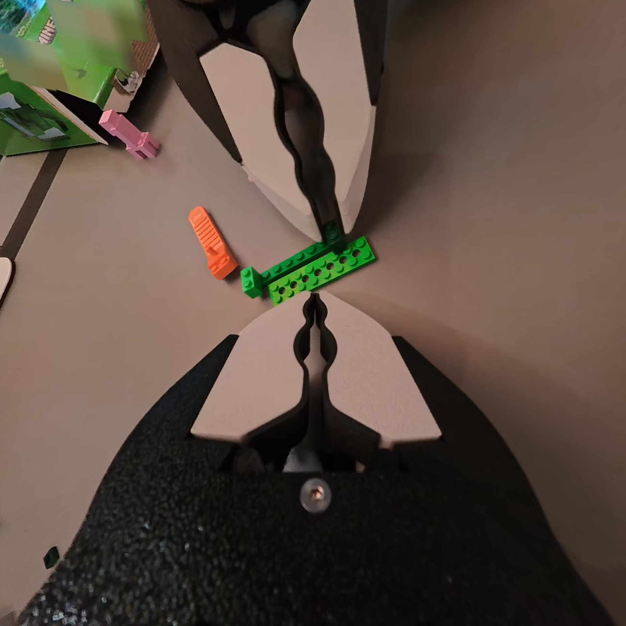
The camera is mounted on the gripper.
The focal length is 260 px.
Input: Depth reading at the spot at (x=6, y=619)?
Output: 0.164 metres.
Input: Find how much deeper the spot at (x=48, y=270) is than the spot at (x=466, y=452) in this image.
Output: 0.205 metres.
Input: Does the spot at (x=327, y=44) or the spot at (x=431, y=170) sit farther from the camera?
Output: The spot at (x=431, y=170).
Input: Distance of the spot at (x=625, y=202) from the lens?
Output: 0.111 metres.
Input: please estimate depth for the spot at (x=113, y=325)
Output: 0.207 metres.
